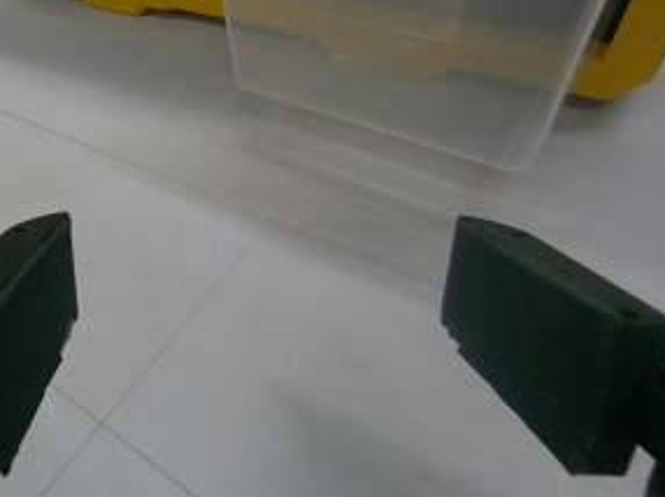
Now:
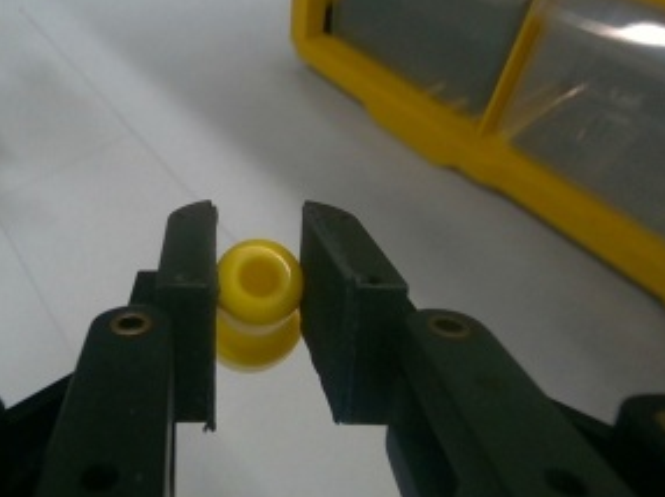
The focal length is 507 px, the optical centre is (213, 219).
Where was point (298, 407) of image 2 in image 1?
[23, 173]
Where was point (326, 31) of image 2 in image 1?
out of view
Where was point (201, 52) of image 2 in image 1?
out of view
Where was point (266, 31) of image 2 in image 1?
out of view
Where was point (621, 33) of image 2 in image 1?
out of view
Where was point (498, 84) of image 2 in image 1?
out of view
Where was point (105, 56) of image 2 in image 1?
out of view
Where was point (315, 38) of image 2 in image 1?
out of view
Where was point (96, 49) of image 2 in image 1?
out of view
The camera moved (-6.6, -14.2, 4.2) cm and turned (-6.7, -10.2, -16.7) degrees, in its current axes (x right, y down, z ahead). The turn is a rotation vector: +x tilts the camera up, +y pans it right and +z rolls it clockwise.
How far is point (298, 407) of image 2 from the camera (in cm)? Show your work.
Same point in image 1: (23, 173)
Lens distortion: small
Without the rotation = (23, 173) rotated by (6.7, 10.2, 16.7) degrees = (145, 77)
Shift in y = 77 - 407 = -330 px
Pixels from centre = 77 - 219 = -142 px
Depth = (focal length * move down - pixels from centre * move ahead) / shift = (507 * (-14.2) - (-142) * 4.2) / (-330) = (-7199.4 - (-596.4)) / (-330) = -6603 / (-330) = 20.0 cm
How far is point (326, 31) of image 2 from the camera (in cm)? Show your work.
Same point in image 1: out of view, so can't triangulate
Depth by eye: about 31.5 cm
